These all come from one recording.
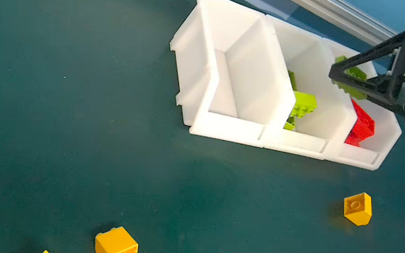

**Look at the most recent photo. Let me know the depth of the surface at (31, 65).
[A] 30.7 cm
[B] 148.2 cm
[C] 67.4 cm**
A

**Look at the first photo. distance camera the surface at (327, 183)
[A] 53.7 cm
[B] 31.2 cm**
A

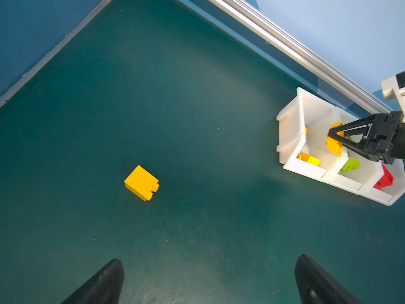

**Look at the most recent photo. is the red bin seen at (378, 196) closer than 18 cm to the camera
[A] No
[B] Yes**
A

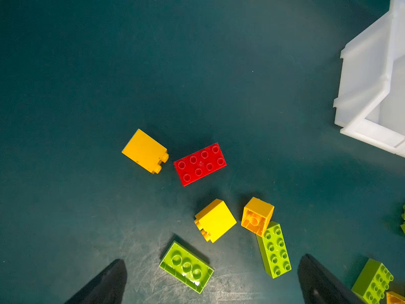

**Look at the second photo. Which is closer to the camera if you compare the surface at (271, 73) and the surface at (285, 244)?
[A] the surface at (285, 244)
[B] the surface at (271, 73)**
A

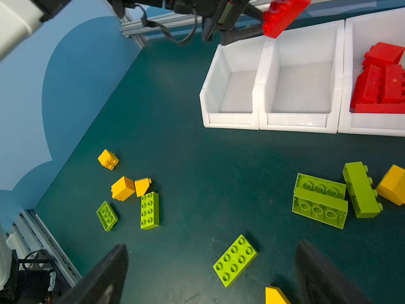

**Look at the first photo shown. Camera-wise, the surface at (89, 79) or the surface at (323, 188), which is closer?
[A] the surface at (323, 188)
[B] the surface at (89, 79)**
B

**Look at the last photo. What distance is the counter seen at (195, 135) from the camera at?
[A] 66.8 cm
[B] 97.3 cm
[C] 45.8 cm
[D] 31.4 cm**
C

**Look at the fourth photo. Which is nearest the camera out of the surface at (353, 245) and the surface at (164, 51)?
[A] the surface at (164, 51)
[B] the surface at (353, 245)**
B

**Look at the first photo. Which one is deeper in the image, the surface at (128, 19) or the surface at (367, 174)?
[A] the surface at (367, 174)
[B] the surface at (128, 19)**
A

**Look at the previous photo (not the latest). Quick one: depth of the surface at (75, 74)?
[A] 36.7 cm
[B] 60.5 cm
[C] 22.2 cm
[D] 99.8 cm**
C

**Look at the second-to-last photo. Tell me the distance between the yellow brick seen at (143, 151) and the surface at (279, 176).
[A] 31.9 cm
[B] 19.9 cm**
B

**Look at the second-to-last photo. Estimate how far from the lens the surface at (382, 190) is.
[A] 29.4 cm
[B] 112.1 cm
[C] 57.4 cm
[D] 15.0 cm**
A

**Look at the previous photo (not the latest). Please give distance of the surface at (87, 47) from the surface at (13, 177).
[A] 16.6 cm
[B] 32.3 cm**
A

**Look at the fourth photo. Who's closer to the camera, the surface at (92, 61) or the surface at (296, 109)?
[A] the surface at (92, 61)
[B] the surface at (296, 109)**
B

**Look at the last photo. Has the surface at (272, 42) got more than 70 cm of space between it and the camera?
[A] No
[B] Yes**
A

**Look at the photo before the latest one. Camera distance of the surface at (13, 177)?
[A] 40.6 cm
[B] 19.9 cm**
B

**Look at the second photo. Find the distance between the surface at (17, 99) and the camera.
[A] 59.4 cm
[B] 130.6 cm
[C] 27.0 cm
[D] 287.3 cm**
C

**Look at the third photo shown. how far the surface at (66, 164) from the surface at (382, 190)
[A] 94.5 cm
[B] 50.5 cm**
B

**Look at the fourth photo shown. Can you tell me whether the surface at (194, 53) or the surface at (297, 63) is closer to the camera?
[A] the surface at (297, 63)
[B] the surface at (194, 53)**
A

